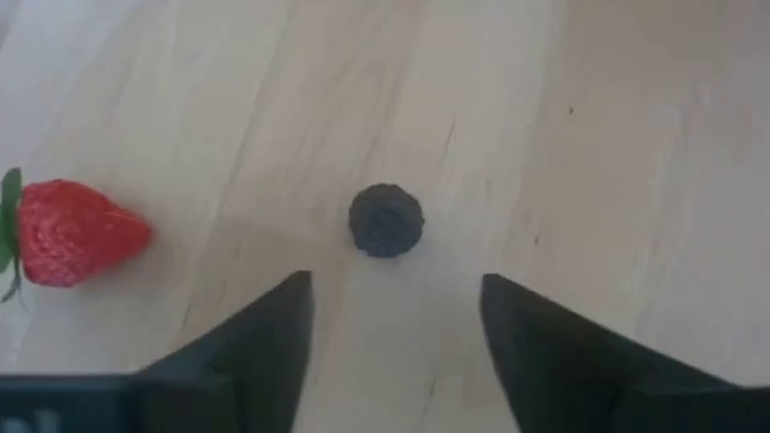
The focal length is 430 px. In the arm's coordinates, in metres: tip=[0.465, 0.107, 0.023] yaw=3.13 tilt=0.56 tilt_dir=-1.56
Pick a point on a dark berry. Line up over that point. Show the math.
Dark berry: at (386, 220)
Where the gripper would land: (389, 306)
Error right in the picture ≈ -0.001 m
Error up in the picture ≈ 0.024 m
Picture right, in the arm's axes = (cos(yaw), sin(yaw)) = (cos(3.13), sin(3.13)) = (-1.000, 0.012)
Picture up, in the arm's axes = (-sin(yaw), cos(yaw)) = (-0.012, -1.000)
Move = error right × picture right + error up × picture up = -0.001 × (-1.000, 0.012) + 0.024 × (-0.012, -1.000) = (0.001, -0.024) m
Target = tip + move = (0.465, 0.107) + (0.001, -0.024) = (0.466, 0.083) m
Length of the move = √(0.001² + (-0.024)²) = 0.024 m
Lined up to begin with (within 0.02 m)? 0.024 ≥ 0.02, so no
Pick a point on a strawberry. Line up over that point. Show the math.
Strawberry: at (64, 234)
Where the gripper would land: (389, 306)
Error right in the picture ≈ -0.089 m
Error up in the picture ≈ 0.017 m
Picture right, in the arm's axes = (cos(yaw), sin(yaw)) = (cos(3.13), sin(3.13)) = (-1.000, 0.012)
Picture up, in the arm's axes = (-sin(yaw), cos(yaw)) = (-0.012, -1.000)
Move = error right × picture right + error up × picture up = -0.089 × (-1.000, 0.012) + 0.017 × (-0.012, -1.000) = (0.089, -0.018) m
Target = tip + move = (0.465, 0.107) + (0.089, -0.018) = (0.554, 0.089) m
Length of the move = √(0.089² + (-0.018)²) = 0.091 m
Lined up to begin with (within 0.02 m)? 0.091 ≥ 0.02, so no
